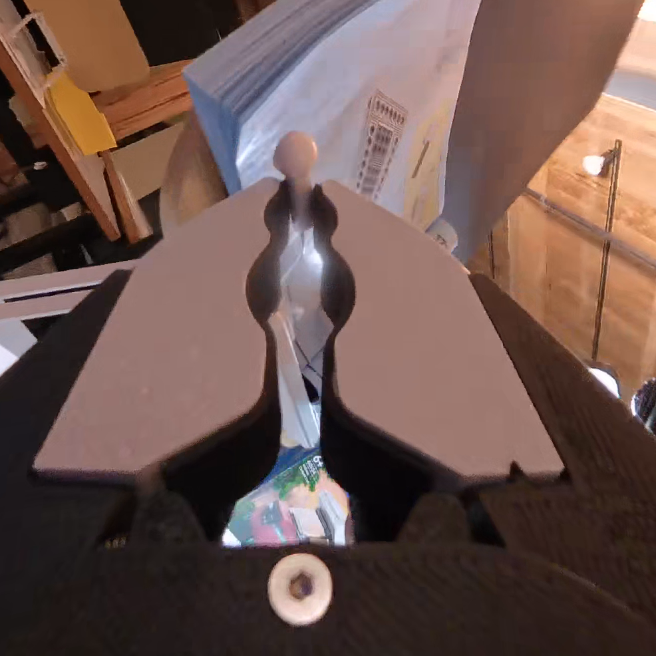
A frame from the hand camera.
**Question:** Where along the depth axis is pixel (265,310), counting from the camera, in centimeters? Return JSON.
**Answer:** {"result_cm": 10.6}

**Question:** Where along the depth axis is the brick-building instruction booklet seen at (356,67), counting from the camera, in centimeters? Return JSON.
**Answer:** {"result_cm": 17.3}

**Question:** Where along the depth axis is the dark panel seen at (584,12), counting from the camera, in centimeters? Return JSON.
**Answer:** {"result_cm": 32.0}

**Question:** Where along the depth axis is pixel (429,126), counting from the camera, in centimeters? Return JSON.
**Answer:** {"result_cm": 23.8}

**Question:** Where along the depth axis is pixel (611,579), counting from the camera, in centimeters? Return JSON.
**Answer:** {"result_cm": 6.2}

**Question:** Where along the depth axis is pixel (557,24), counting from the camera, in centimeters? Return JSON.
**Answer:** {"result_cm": 30.3}

